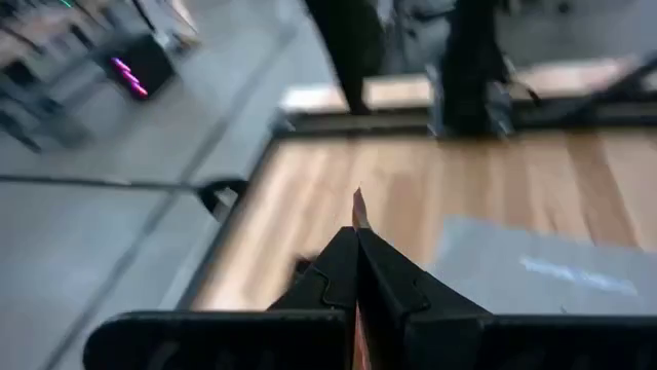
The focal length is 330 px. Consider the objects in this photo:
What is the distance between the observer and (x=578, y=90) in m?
0.512

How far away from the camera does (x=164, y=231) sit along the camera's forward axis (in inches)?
74.59

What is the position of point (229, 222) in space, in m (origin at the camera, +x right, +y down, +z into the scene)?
(-0.170, 0.058, 0.556)

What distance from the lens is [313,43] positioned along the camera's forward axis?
3111mm

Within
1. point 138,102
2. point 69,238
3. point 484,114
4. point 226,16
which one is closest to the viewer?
point 484,114

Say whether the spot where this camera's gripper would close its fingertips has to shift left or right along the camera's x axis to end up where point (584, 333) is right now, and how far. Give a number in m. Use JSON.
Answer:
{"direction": "right", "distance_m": 0.017}

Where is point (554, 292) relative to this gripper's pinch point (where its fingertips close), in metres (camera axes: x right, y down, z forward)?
(0.234, 0.095, 0.249)

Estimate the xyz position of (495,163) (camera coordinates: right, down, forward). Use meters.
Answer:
(0.248, -0.036, 0.500)

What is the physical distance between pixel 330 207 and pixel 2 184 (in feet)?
12.042

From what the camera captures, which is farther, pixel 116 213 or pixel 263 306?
pixel 116 213

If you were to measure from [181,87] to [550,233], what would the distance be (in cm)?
350.5

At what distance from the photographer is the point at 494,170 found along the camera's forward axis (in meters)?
0.491

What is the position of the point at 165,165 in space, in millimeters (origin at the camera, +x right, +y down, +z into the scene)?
(-1186, -156, 2376)

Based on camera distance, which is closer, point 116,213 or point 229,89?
point 116,213

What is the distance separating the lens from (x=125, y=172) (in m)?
2.463

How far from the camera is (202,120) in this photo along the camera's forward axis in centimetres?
268.7

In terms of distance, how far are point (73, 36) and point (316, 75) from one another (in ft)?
7.721

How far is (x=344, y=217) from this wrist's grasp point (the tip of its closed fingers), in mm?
402

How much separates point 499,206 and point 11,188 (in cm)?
372.1

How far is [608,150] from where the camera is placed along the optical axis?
460 millimetres

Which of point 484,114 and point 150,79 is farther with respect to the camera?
point 150,79

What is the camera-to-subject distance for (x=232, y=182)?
1.919ft

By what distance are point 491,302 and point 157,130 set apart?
2.980m

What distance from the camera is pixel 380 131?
24.59 inches

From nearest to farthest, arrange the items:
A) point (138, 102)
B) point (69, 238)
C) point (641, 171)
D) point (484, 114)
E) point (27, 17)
point (641, 171)
point (484, 114)
point (69, 238)
point (27, 17)
point (138, 102)

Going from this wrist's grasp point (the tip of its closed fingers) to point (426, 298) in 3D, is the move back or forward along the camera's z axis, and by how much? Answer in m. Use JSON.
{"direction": "back", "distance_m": 0.047}

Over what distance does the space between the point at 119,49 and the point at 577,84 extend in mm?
3442
